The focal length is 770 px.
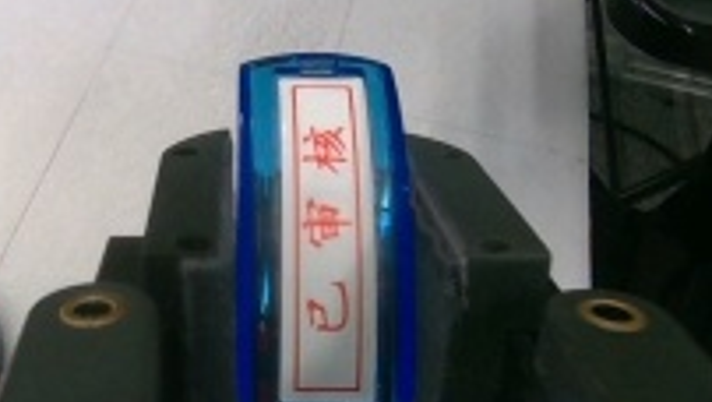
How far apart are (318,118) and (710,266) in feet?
1.002

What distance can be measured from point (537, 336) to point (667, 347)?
14 mm

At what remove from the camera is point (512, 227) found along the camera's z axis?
3.72 inches

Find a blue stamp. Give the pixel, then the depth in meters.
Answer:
(322,262), 0.099 meters

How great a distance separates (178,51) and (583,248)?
0.178 meters

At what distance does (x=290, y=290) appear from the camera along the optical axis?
0.322ft

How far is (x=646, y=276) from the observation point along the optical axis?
1.168ft

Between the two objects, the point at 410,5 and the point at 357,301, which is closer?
the point at 357,301

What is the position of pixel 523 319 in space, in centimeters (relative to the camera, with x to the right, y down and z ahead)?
(1.9, 1.4, 8.9)

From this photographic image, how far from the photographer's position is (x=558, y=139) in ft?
1.064

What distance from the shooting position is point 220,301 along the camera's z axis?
8.5 cm

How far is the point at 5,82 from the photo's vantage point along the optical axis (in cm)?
29.0

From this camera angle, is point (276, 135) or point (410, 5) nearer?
point (276, 135)

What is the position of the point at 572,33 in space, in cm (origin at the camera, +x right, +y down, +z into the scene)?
(9.6, -7.5, 37.1)

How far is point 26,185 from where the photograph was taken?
261 mm

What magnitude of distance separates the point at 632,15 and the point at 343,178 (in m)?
0.763

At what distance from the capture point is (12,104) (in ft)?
0.931

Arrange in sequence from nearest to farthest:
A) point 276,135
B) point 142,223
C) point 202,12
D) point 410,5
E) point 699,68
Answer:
point 276,135 < point 142,223 < point 202,12 < point 410,5 < point 699,68
